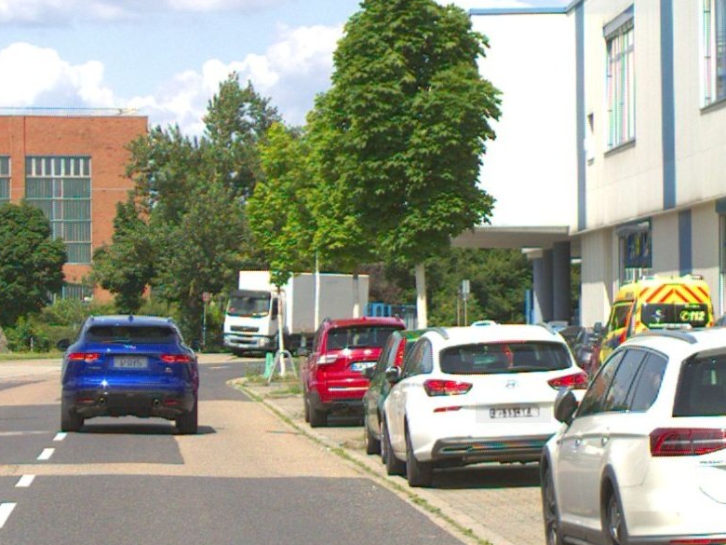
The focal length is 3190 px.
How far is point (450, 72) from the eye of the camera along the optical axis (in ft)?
130

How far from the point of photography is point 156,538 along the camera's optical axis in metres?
21.9

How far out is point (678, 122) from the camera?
77545mm

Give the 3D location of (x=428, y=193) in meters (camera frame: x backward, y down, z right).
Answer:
(-39.82, -0.98, 0.81)

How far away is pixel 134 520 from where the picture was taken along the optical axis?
78.9 ft

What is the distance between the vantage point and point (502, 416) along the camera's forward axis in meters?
29.1

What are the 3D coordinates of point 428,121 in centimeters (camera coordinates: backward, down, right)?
(-3920, -184, 80)

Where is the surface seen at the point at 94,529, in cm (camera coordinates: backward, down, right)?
(-2289, 184, -193)

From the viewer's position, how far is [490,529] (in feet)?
78.3

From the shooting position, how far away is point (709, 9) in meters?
72.1

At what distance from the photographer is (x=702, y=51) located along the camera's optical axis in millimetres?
73224

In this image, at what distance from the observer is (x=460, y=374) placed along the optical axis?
29.4 metres
